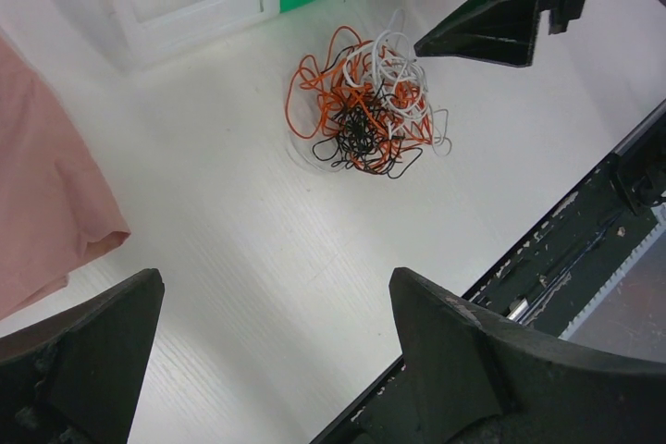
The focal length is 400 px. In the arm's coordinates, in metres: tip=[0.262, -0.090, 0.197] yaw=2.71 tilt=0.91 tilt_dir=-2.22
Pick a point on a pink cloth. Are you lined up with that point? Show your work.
Pink cloth: pixel (3, 216)
Spot straight below the gripper: (217, 245)
Gap right in the image ≈ -0.146 m
Gap up in the image ≈ 0.024 m
Image right, in the arm's axes = (cos(yaw), sin(yaw)) = (cos(2.71), sin(2.71)) = (-0.908, 0.418)
Image up, in the arm's axes = (-sin(yaw), cos(yaw)) = (-0.418, -0.908)
Move = gap right × image right + gap up × image up = -0.146 × (-0.908, 0.418) + 0.024 × (-0.418, -0.908) = (0.123, -0.083) m
Target = tip + move = (0.262, -0.090) + (0.123, -0.083) = (0.385, -0.173) m
Distance to move = √(0.123² + (-0.083)²) = 0.148 m
Lined up (within 0.02 m)? 0.148 ≥ 0.02, so no
